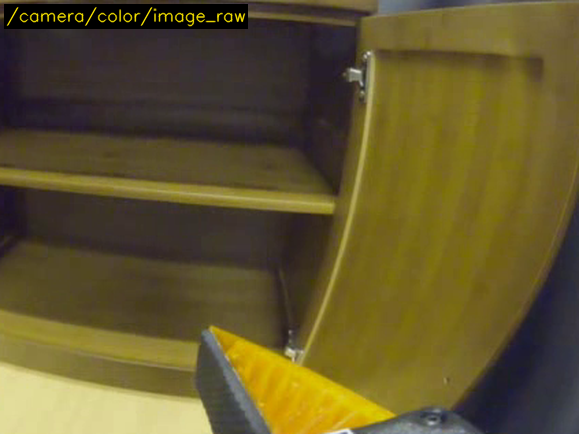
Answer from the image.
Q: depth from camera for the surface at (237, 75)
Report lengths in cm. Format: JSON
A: {"value_cm": 78.4}
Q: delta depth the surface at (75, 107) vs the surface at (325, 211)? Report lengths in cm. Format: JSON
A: {"value_cm": 24.2}
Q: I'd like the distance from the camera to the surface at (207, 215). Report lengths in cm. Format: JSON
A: {"value_cm": 88.4}
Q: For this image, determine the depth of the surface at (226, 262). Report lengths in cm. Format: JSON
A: {"value_cm": 92.7}
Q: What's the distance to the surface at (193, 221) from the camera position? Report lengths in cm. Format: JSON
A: {"value_cm": 88.4}
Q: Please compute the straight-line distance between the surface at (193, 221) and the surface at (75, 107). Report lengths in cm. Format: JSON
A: {"value_cm": 35.7}
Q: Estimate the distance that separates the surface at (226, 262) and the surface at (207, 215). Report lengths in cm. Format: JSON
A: {"value_cm": 12.6}
